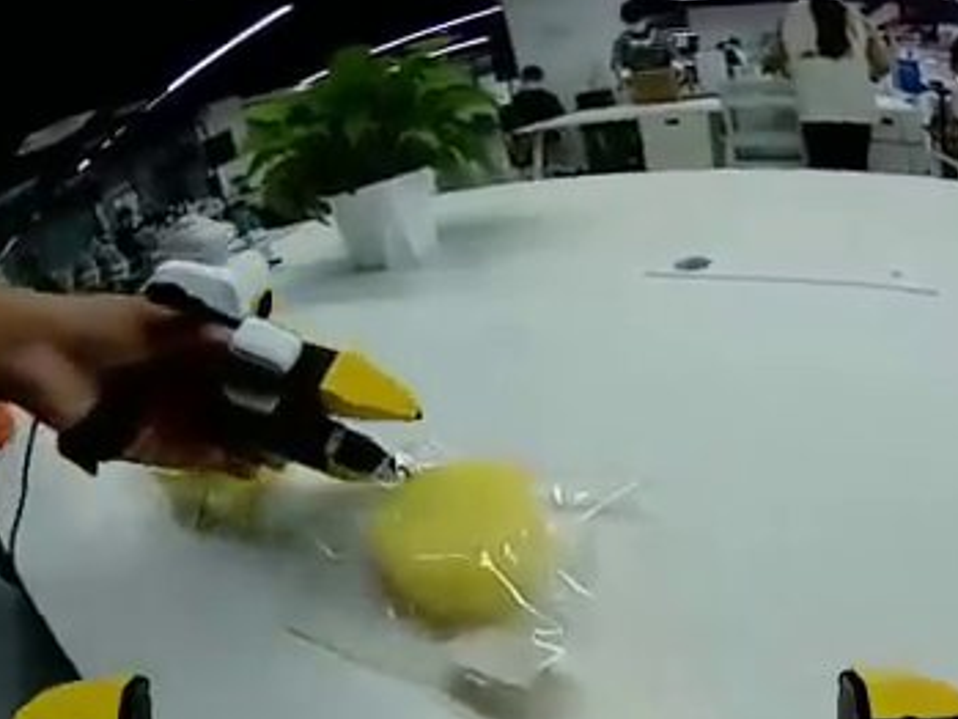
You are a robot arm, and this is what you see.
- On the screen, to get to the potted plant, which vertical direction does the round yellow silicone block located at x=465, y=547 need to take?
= up
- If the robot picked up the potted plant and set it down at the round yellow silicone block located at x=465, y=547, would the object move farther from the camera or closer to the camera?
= closer
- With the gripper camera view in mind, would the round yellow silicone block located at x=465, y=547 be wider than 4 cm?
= yes
